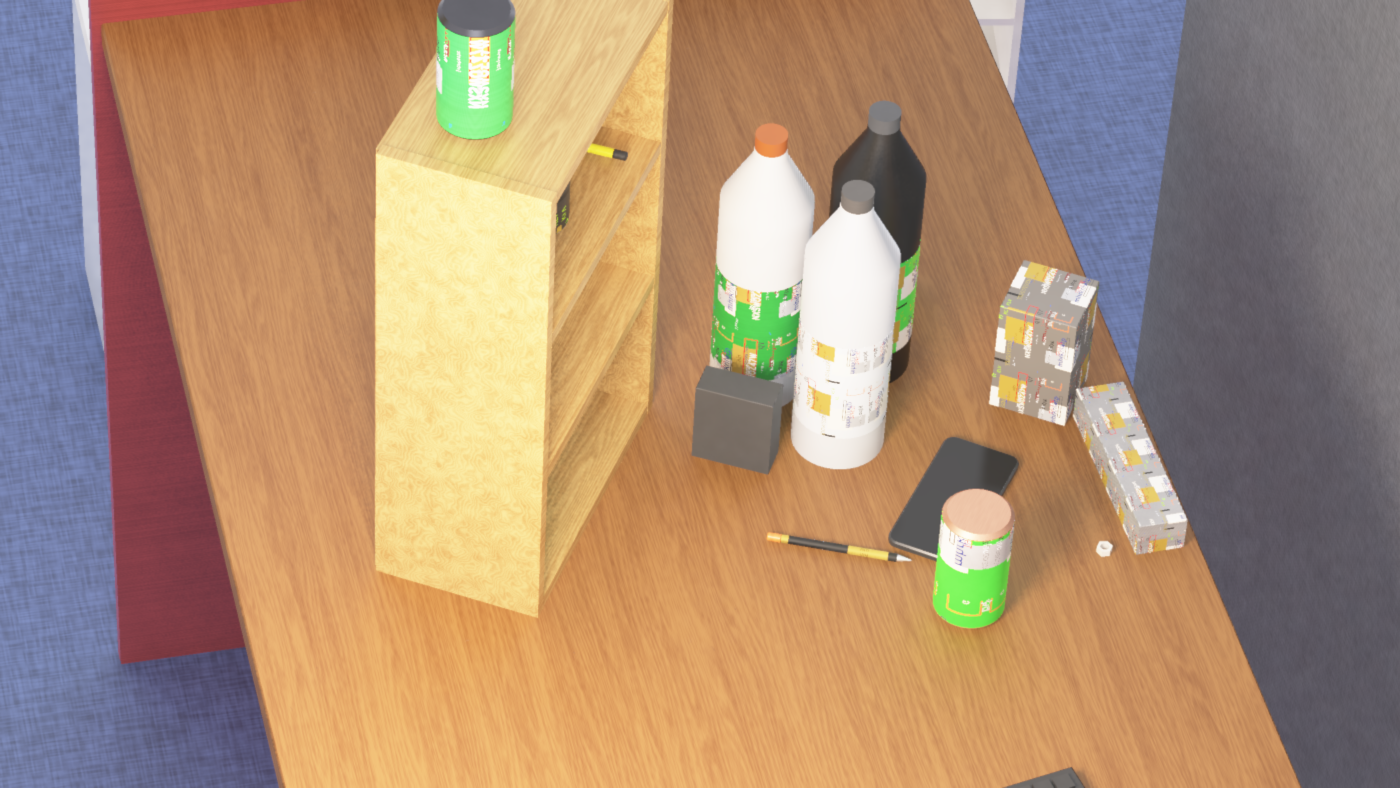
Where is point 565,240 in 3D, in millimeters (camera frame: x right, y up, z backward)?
(-119, 136, -4700)

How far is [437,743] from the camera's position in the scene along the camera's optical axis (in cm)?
472.2

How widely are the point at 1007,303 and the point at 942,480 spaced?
0.581 ft

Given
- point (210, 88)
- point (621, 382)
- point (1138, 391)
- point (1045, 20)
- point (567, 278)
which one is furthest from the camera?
point (1045, 20)

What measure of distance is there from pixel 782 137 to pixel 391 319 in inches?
17.31

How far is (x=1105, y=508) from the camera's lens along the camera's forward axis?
195.80 inches

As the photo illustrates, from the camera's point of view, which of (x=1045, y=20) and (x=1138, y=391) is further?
(x=1045, y=20)

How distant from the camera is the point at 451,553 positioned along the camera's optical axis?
4.822 metres

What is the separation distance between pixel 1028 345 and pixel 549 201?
0.682 m

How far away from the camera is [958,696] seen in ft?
15.718

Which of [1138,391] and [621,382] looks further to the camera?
[1138,391]

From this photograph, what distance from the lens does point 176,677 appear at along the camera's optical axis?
238.61 inches

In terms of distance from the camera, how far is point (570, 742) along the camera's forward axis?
4729 millimetres

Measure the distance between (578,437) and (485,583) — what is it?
22.2 cm

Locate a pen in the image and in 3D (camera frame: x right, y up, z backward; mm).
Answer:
(835, 547), at (125, -142, -4911)

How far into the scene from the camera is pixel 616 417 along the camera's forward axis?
5.014 m

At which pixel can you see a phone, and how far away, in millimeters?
(944,482), 4977 millimeters

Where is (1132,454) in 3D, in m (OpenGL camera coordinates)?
(0.405, -0.057, -4.974)

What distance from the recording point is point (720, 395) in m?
4.935
